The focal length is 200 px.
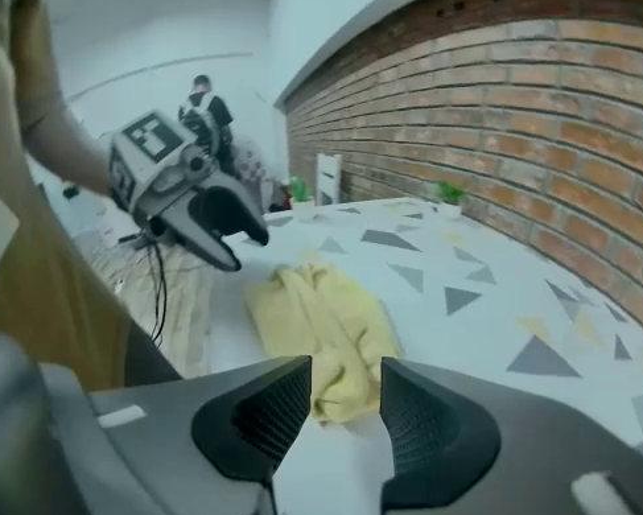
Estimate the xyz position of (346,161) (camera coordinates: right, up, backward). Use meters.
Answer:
(0.133, 0.543, -1.055)

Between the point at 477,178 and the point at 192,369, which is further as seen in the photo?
the point at 192,369

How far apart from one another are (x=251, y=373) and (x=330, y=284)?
0.164 m

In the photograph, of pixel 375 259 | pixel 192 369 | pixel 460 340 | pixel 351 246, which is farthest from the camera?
pixel 192 369

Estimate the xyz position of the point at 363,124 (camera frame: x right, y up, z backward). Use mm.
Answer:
(182, 623, -814)

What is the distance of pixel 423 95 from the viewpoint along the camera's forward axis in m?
0.474

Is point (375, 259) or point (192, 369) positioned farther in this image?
point (192, 369)

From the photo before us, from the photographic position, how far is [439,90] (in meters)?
0.416

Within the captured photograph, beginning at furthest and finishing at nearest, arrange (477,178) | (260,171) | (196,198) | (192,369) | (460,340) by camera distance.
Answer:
(260,171) > (192,369) > (477,178) > (196,198) > (460,340)

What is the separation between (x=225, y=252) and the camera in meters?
0.199

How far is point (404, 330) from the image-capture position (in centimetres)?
18.7

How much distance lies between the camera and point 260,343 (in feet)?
0.616

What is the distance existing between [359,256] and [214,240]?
0.692 ft

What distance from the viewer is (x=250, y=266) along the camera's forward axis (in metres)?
0.312

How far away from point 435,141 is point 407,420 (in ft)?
2.216

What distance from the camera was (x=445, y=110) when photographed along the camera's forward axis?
423 millimetres

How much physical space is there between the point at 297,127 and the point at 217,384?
220.4 cm

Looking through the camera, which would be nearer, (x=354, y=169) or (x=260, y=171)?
(x=354, y=169)

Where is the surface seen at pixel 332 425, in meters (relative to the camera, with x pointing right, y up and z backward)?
(0.004, -0.122, -0.118)

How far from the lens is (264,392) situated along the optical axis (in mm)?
71

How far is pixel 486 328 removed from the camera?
0.171 meters

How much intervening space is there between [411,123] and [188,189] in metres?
0.690

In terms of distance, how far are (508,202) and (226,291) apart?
23.51 inches
